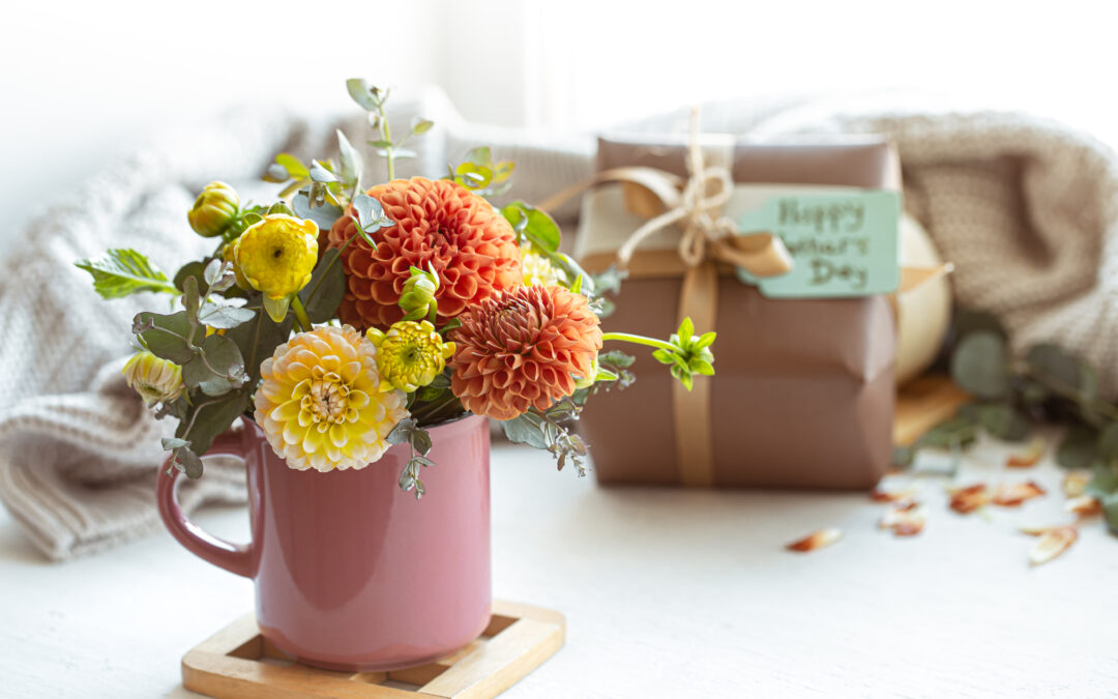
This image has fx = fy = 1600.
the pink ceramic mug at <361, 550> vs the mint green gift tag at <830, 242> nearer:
The pink ceramic mug
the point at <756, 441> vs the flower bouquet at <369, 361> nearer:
The flower bouquet at <369, 361>
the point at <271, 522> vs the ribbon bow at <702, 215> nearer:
The point at <271, 522>
